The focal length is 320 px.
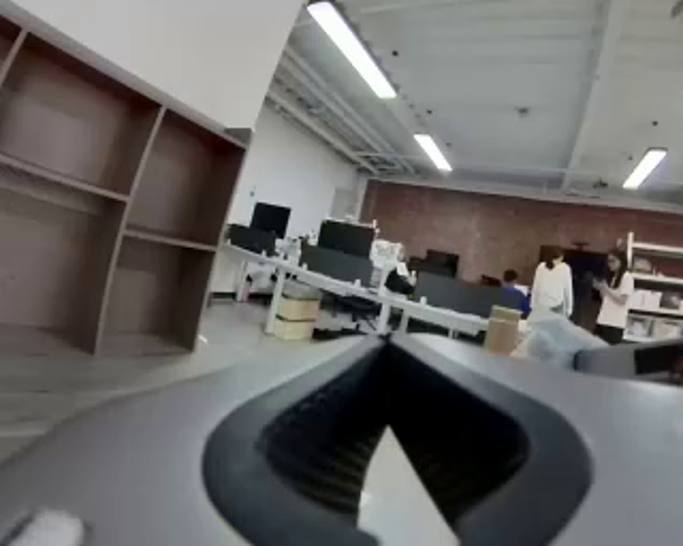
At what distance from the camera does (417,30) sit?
1992 millimetres

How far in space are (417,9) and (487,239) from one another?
3699 millimetres

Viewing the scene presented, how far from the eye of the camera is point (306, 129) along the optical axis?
447.5 cm

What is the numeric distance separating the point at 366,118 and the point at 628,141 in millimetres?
3273

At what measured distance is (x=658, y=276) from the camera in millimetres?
3268

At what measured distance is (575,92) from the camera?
212.9cm

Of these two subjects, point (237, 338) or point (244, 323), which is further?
point (244, 323)

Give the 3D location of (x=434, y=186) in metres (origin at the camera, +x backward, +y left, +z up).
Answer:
(-4.934, -1.510, 1.367)

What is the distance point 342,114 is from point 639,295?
4677 mm

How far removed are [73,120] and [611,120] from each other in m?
3.915

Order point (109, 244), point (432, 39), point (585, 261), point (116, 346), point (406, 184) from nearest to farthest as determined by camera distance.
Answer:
point (109, 244) → point (116, 346) → point (432, 39) → point (585, 261) → point (406, 184)

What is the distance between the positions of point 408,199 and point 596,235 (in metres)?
3.035

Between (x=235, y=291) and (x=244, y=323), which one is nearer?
(x=244, y=323)

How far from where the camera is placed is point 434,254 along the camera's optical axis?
5.028m

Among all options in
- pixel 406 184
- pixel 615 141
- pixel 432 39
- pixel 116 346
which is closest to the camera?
pixel 116 346

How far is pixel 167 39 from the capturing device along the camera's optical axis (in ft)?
1.984

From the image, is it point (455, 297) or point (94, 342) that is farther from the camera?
point (455, 297)

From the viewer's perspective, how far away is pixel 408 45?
2213 millimetres

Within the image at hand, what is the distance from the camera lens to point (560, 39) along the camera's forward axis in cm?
158.0

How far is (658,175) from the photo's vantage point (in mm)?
2965

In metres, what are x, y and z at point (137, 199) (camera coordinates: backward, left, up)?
(-0.709, 0.498, 0.155)

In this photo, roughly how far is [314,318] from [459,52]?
9.717ft

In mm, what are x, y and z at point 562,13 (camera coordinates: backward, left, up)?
(-1348, -1455, 1614)
